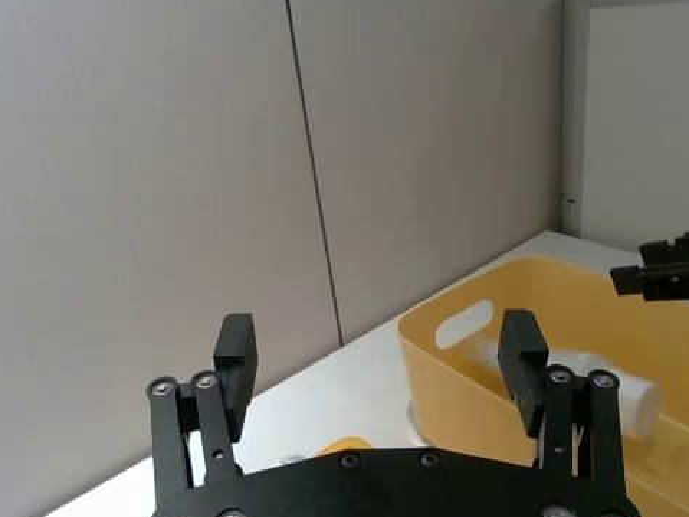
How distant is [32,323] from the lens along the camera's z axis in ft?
1.448

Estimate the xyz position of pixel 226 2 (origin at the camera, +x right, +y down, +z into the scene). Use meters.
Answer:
(-0.099, -0.216, 0.480)

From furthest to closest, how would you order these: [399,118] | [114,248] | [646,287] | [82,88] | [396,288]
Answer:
[396,288], [399,118], [114,248], [82,88], [646,287]

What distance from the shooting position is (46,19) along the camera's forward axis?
15.55 inches

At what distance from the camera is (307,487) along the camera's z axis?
122 millimetres

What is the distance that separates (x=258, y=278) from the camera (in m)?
0.590

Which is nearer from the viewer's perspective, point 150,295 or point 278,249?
point 150,295

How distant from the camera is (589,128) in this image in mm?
839

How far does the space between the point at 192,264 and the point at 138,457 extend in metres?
0.195

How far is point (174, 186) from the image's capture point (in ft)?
1.623

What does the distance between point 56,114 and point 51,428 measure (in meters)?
0.257

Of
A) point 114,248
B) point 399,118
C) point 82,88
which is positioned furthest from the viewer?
point 399,118

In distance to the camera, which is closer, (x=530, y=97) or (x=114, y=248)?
(x=114, y=248)

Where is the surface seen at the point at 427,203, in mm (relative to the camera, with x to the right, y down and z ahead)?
(110, -72, 743)

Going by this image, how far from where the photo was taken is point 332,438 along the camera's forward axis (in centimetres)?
56.6

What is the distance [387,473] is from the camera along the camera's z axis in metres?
0.125

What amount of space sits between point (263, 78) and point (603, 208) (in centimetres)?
59.6

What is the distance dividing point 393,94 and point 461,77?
11.9cm

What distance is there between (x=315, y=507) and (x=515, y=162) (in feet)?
2.642

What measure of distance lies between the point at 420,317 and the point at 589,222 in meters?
0.509

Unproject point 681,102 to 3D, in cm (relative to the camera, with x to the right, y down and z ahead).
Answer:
(43.9, -20.3, 72.4)

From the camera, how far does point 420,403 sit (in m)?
0.502

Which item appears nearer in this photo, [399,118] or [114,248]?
[114,248]
